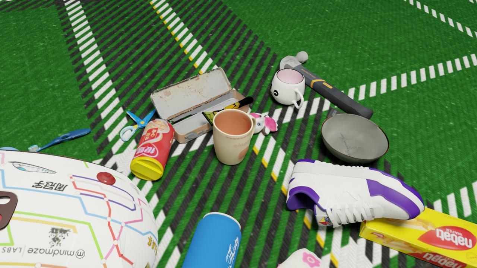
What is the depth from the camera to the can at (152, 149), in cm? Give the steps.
Edge pixels: (163, 119), (143, 179)
Physical span across the view: about 13.3 cm
Span in the image = sqrt((163 - 143)^2 + (179 - 119)^2) = 63 px
Focal length: about 340 px
Distance = focal length * physical span / span in the image = 340 * 13.3 / 63 = 71.8 cm
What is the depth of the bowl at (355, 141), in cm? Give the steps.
Edge pixels: (322, 138), (388, 138)
Physical span across the view: about 15.1 cm
Span in the image = 388 - 322 = 66 px
Distance = focal length * physical span / span in the image = 340 * 15.1 / 66 = 77.8 cm
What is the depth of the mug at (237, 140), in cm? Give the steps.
Edge pixels: (234, 108), (234, 165)
Physical span across the view: about 12.2 cm
Span in the image = 165 - 108 = 57 px
Distance = focal length * physical span / span in the image = 340 * 12.2 / 57 = 72.8 cm
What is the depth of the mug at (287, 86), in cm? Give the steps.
Edge pixels: (287, 68), (287, 105)
Physical span across the view: about 9.5 cm
Span in the image = 105 - 68 = 37 px
Distance = focal length * physical span / span in the image = 340 * 9.5 / 37 = 87.3 cm
